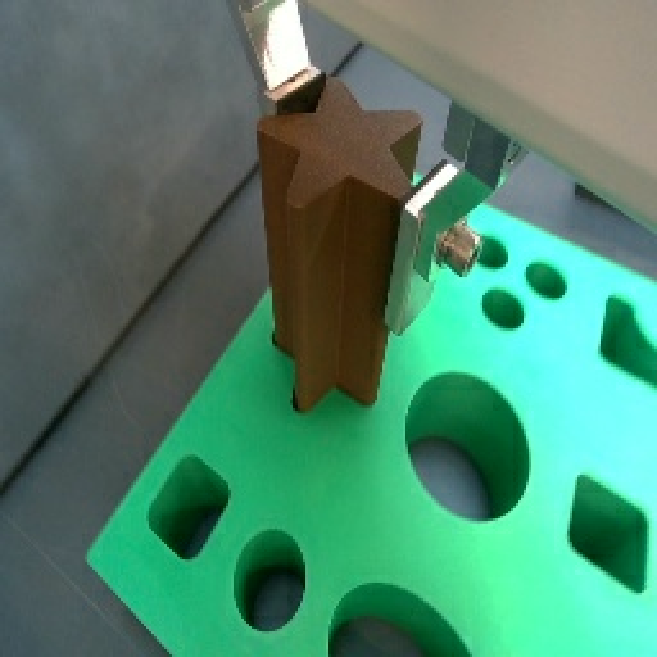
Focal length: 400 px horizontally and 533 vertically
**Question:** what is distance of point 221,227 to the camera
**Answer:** 0.302 m

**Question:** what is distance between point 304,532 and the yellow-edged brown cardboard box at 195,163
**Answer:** The camera can't see the yellow-edged brown cardboard box from here.

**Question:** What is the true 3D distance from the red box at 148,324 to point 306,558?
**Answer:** This photo doesn't show any red box.

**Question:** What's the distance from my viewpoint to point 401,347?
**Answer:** 0.192 m

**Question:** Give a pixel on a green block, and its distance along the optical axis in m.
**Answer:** 180,424, 0.173 m

